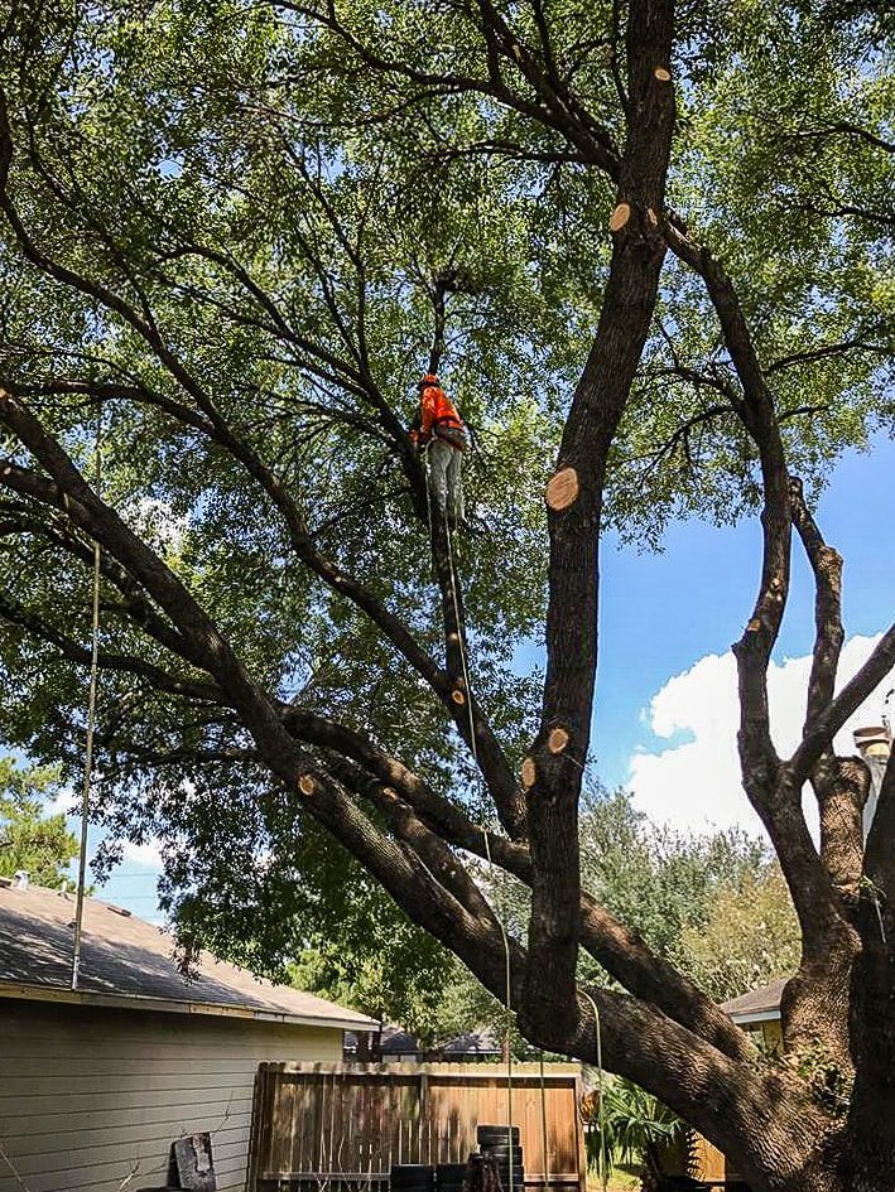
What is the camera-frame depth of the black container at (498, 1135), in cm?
937.5
